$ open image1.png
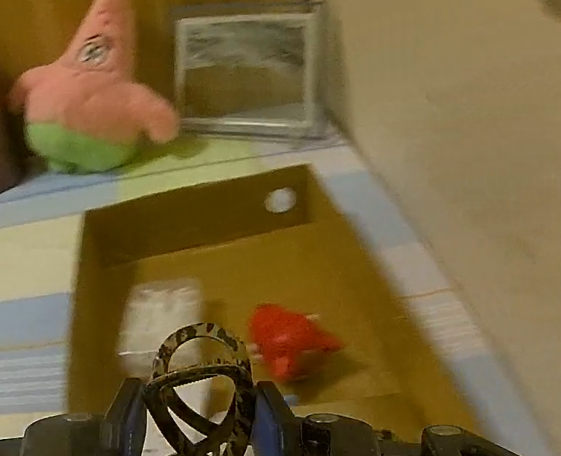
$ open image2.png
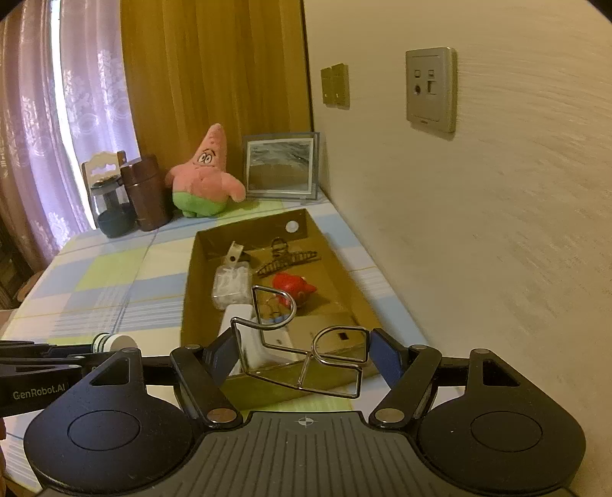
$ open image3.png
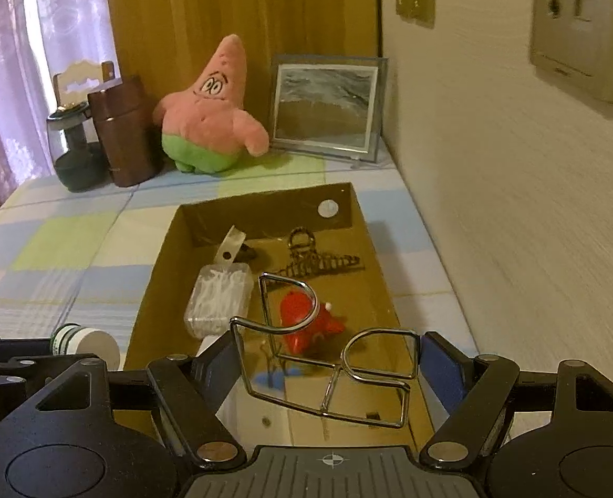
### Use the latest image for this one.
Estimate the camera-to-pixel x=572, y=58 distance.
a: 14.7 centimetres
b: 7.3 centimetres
a: 14.7 centimetres

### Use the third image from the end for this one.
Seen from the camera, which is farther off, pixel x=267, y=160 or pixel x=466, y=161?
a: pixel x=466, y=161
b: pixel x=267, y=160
b: pixel x=267, y=160

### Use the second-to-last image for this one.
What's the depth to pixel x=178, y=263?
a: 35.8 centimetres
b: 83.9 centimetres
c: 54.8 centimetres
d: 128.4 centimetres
c: 54.8 centimetres

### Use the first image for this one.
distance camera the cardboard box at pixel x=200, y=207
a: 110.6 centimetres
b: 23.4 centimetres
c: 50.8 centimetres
c: 50.8 centimetres

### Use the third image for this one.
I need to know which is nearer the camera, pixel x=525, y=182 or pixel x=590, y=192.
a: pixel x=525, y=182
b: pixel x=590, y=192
b: pixel x=590, y=192

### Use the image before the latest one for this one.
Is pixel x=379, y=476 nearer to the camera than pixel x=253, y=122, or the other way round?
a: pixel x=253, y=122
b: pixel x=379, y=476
b: pixel x=379, y=476

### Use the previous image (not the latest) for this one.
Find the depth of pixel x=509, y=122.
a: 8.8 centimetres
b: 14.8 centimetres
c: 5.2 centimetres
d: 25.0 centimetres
b: 14.8 centimetres

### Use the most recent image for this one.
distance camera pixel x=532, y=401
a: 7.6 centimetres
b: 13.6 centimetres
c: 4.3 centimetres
a: 7.6 centimetres

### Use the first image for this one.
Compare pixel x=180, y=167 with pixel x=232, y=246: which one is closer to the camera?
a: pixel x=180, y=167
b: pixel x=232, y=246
b: pixel x=232, y=246

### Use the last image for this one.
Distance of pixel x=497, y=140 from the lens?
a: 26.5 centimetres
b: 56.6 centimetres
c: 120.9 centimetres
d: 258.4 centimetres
a: 26.5 centimetres

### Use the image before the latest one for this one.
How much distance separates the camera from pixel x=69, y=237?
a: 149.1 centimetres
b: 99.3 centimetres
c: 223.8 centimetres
a: 149.1 centimetres

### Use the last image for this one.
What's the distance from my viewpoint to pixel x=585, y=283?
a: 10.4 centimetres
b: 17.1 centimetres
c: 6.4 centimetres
b: 17.1 centimetres

